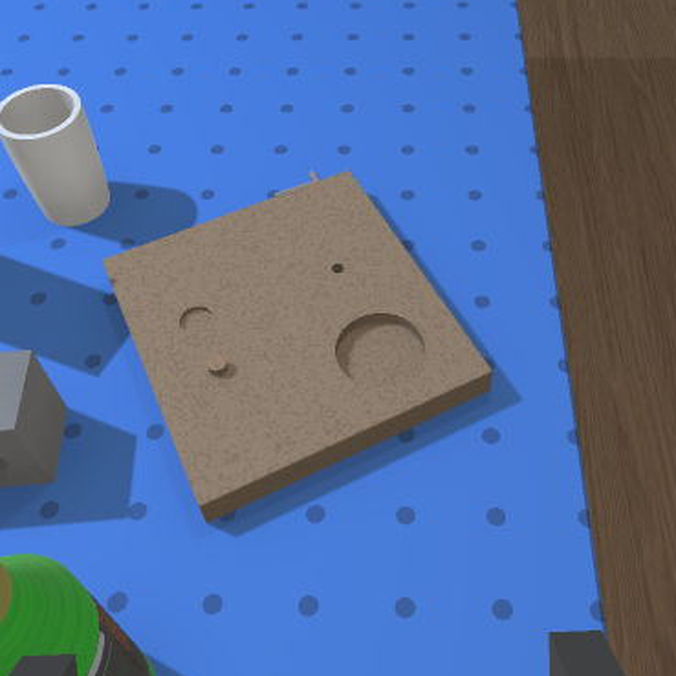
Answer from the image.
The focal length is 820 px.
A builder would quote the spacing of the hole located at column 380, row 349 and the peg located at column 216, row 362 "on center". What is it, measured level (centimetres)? Approx. 8.7 cm.
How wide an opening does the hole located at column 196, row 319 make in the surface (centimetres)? Approx. 1.8 cm.
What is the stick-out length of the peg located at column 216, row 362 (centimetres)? Approx. 0.6 cm.
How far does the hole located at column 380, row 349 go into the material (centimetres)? Approx. 0.8 cm.
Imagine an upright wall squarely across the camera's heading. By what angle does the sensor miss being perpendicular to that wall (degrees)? Approx. 35 degrees.
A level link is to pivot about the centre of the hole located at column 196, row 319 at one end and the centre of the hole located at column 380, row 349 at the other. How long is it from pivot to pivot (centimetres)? Approx. 10.5 cm.
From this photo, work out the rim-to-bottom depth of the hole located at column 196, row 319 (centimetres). Approx. 0.3 cm.
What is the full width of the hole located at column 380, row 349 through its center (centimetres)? Approx. 4.9 cm.
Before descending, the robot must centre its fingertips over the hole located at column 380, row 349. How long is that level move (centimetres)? Approx. 21.8 cm.
